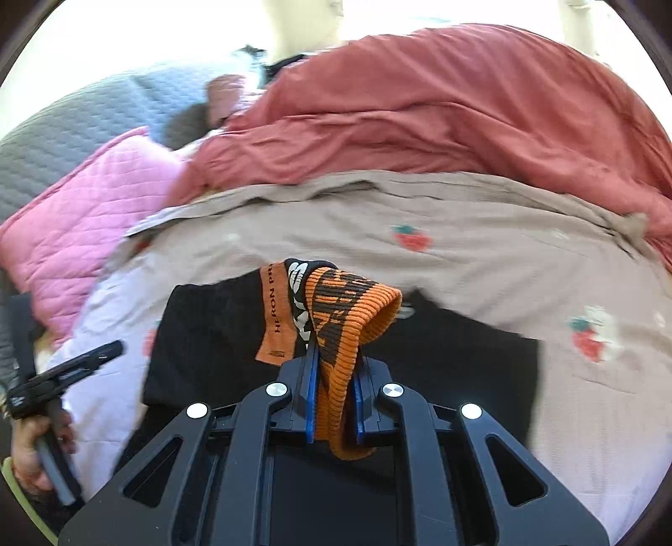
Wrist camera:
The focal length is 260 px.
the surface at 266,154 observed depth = 50.1 centimetres.
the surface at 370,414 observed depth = 6.9 centimetres.
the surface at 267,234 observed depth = 42.4 centimetres.
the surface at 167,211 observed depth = 49.2 centimetres.
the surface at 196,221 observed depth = 48.4 centimetres.
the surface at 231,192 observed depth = 50.0 centimetres.
